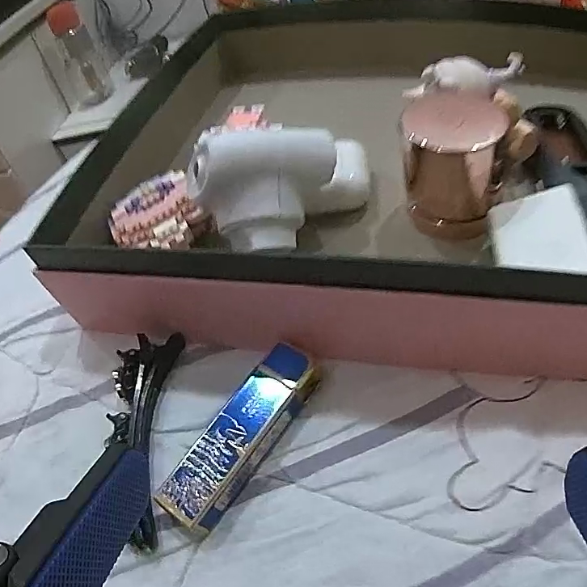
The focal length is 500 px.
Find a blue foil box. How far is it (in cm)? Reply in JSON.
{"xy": [238, 443], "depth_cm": 17.1}
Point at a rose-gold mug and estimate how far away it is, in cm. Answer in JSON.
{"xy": [457, 168], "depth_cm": 19.1}
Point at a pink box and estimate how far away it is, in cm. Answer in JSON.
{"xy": [388, 326], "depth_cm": 17.4}
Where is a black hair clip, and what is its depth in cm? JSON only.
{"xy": [141, 382], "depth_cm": 19.5}
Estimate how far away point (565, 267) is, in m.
0.174
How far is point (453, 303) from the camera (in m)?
0.157
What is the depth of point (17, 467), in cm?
18.3
